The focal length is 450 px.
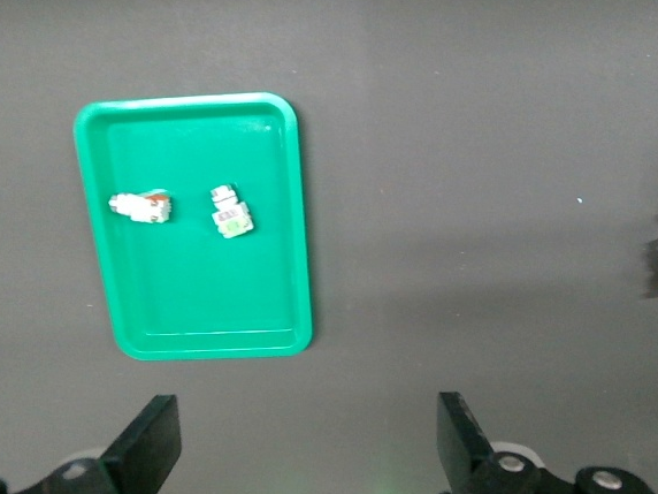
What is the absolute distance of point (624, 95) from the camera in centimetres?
51.9

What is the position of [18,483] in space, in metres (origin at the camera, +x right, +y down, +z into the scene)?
(-0.487, 0.370, 0.699)

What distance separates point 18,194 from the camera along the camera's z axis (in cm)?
58.3

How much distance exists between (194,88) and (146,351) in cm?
34.8

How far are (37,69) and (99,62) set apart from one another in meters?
0.077

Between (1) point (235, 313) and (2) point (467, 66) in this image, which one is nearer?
(2) point (467, 66)

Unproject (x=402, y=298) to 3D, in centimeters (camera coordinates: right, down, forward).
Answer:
(9.8, 6.9, 59.5)

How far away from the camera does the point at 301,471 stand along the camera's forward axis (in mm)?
672

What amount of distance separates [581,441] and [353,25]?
652 mm

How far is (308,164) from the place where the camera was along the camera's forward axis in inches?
21.91

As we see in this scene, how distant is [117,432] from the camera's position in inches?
26.30

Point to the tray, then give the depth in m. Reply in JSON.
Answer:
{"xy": [186, 296], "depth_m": 0.608}

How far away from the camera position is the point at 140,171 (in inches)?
22.38

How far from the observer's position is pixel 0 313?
24.66 inches

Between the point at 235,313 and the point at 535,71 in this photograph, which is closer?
the point at 535,71

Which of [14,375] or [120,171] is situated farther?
[14,375]

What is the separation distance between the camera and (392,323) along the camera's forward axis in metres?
0.604

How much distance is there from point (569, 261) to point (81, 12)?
0.671 metres
